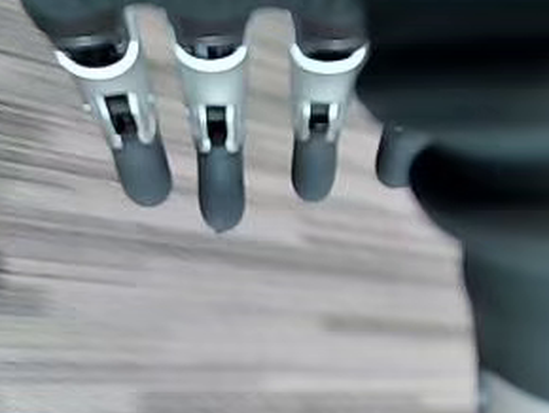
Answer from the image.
Comparing how far the spot at pixel column 328, row 279 and the spot at pixel column 12, row 88 are from the camera, the farther is the spot at pixel column 328, row 279.
In camera coordinates, the spot at pixel column 177, row 279 has a depth of 651 mm.
Along the camera's viewing axis, the spot at pixel column 373, row 387 is 775 mm out.
The direct distance between the spot at pixel column 177, row 279 and the spot at pixel column 211, row 389 works out to 138 mm.
Straight-line distance, the spot at pixel column 451, row 309 to the spot at pixel column 373, row 387: 184 mm.
The distance from the camera to the spot at pixel column 451, row 309 comes out to 863 mm.
The image puts the spot at pixel column 112, row 279 at a depth of 616 mm.
